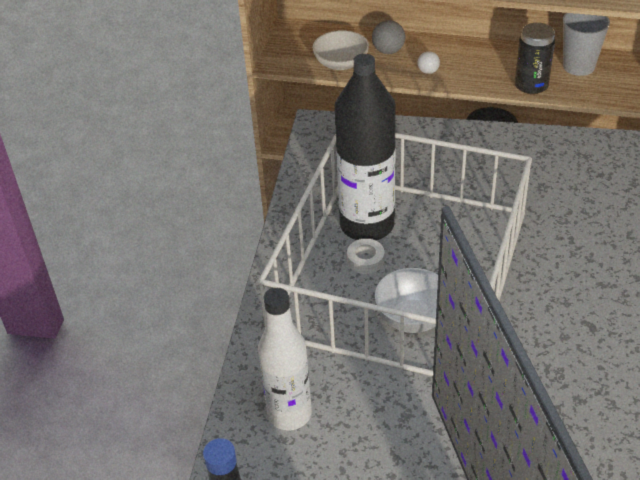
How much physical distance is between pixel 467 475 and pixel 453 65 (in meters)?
1.050

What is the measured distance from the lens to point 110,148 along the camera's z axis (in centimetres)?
284.9

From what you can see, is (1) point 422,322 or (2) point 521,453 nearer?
(2) point 521,453

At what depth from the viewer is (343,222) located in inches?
61.90

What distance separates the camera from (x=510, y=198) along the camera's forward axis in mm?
1628

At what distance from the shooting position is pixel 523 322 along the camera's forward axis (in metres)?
1.441

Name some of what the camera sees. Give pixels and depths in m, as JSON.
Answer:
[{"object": "bottle", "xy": [365, 153], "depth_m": 1.446}]

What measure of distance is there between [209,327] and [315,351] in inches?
38.19

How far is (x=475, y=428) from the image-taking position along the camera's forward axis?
104.5 centimetres

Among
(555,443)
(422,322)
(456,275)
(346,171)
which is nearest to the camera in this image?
(555,443)

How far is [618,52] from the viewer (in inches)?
77.87

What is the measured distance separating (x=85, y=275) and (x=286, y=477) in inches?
53.17

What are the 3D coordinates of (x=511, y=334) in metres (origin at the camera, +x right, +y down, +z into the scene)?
(0.167, 0.082, 0.875)

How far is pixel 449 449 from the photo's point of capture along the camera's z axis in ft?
4.249

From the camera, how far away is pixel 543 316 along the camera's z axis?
1.447 metres

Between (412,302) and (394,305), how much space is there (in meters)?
0.028

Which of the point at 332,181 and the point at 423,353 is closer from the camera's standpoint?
the point at 423,353

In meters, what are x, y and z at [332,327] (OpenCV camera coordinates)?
(0.017, 0.120, 1.378)
